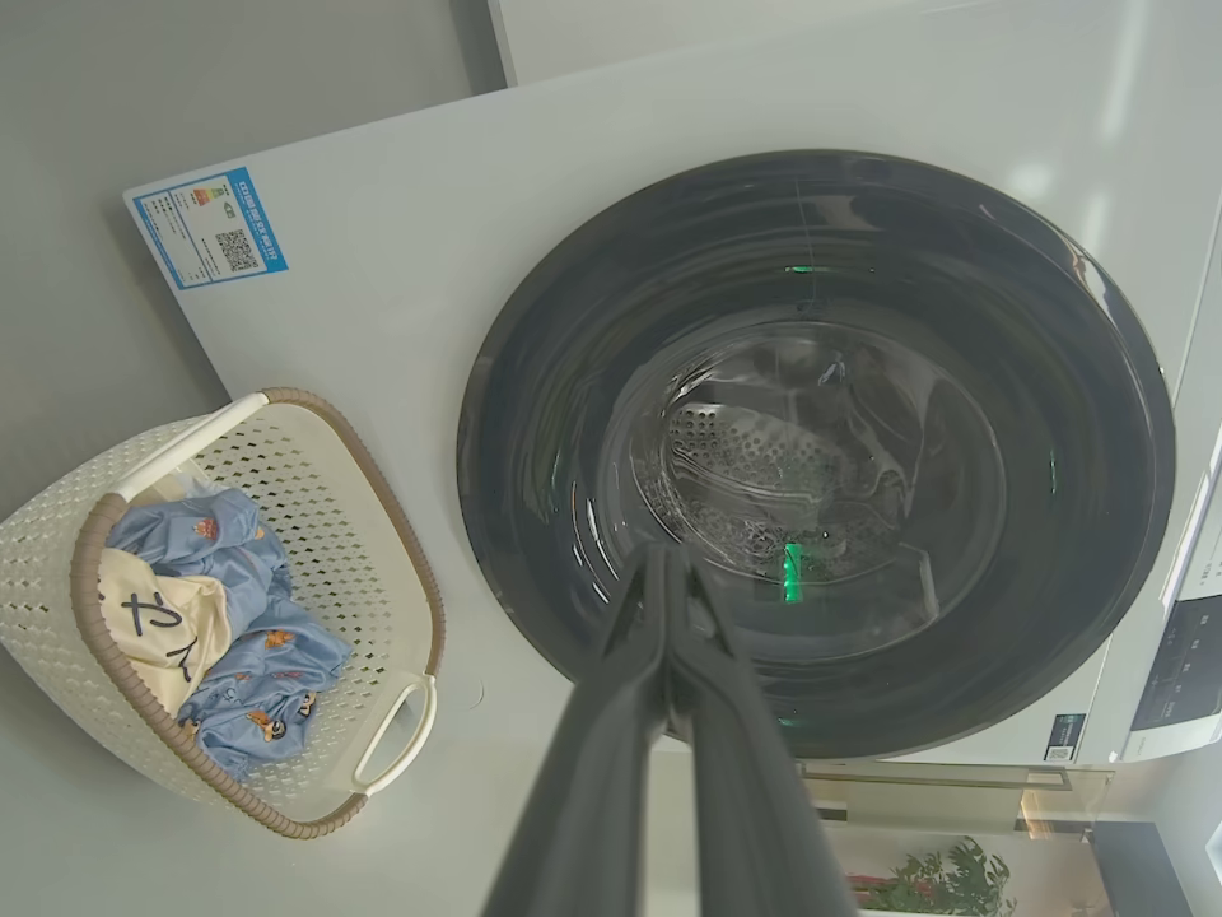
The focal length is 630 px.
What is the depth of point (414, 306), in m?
0.444
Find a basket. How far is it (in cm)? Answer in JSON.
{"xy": [275, 447], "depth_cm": 48.8}
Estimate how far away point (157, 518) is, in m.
0.411
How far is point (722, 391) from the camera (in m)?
0.487
